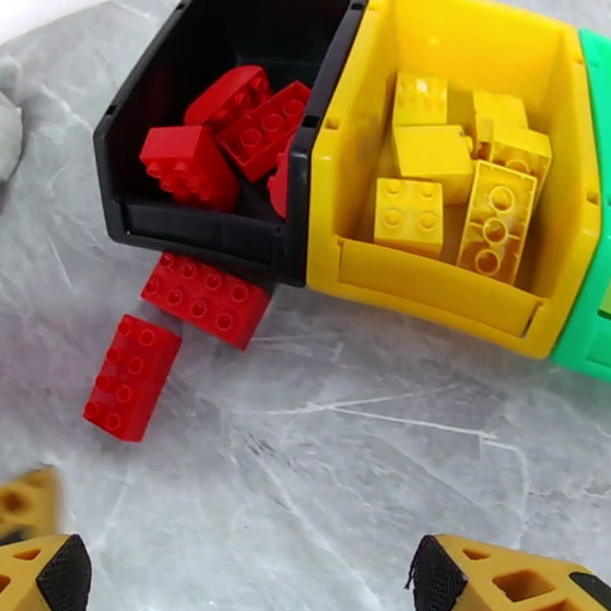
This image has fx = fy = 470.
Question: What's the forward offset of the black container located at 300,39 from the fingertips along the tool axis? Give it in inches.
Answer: Still 10.3 in.

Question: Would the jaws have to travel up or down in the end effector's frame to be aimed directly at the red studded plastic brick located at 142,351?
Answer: You'd move down.

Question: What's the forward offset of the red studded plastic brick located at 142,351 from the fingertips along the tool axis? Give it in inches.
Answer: Still 6.1 in.

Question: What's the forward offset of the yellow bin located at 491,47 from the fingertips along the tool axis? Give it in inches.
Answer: Still 7.5 in.

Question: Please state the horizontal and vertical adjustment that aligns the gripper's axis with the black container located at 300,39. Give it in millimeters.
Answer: It's 34 mm to the right and 141 mm up.

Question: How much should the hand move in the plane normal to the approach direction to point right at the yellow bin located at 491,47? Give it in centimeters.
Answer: In the gripper frame, pointing the fingers straight at the yellow bin located at 491,47 calls for a shift of 13.9 cm to the right and 14.3 cm up.

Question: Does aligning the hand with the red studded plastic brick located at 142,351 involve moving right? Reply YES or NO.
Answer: NO

